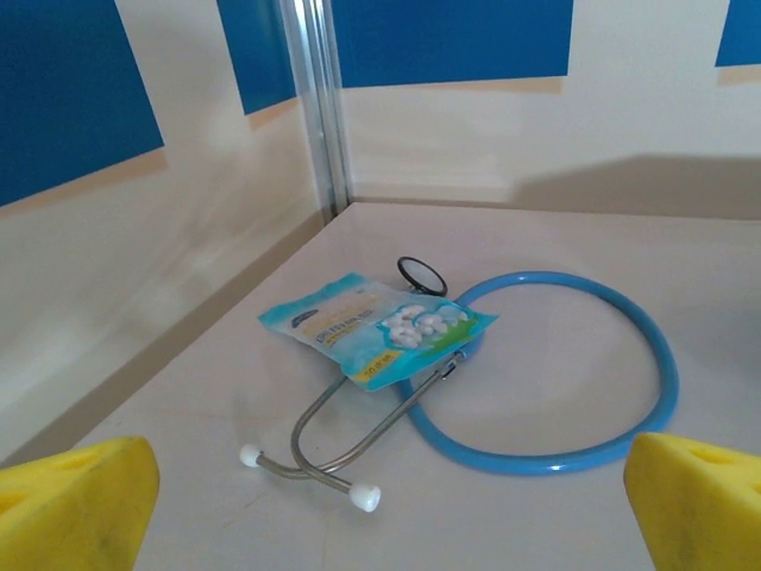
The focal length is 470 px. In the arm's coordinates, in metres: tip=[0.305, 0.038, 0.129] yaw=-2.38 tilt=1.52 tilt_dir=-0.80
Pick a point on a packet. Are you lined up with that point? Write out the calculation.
Packet: pixel (375, 327)
Where the gripper would land if lowered straight down: below the image
Gap right in the image ≈ -0.014 m
Gap up in the image ≈ 0.175 m
Image right, in the arm's axes = (cos(yaw), sin(yaw)) = (cos(-2.38), sin(-2.38)) = (-0.724, -0.690)
Image up, in the arm's axes = (-sin(yaw), cos(yaw)) = (0.690, -0.724)
Move = gap right × image right + gap up × image up = -0.014 × (-0.724, -0.690) + 0.175 × (0.690, -0.724) = (0.131, -0.117) m
New position = tip + move = (0.305, 0.038) + (0.131, -0.117) = (0.436, -0.079) m
Distance to move = √(0.131² + (-0.117)²) = 0.176 m
Lined up (within 0.02 m)? 0.176 ≥ 0.02, so no
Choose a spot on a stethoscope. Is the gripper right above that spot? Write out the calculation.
Stethoscope: pixel (659, 357)
Where the gripper would land if lowered straight down: below the image
Gap right in the image ≈ 0.155 m
Gap up in the image ≈ 0.159 m
Image right, in the arm's axes = (cos(yaw), sin(yaw)) = (cos(-2.38), sin(-2.38)) = (-0.724, -0.690)
Image up, in the arm's axes = (-sin(yaw), cos(yaw)) = (0.690, -0.724)
Move = gap right × image right + gap up × image up = 0.155 × (-0.724, -0.690) + 0.159 × (0.690, -0.724) = (-0.003, -0.222) m
New position = tip + move = (0.305, 0.038) + (-0.003, -0.222) = (0.302, -0.184) m
Distance to move = √((-0.003)² + (-0.222)²) = 0.222 m
Lined up (within 0.02 m)? 0.222 ≥ 0.02, so no
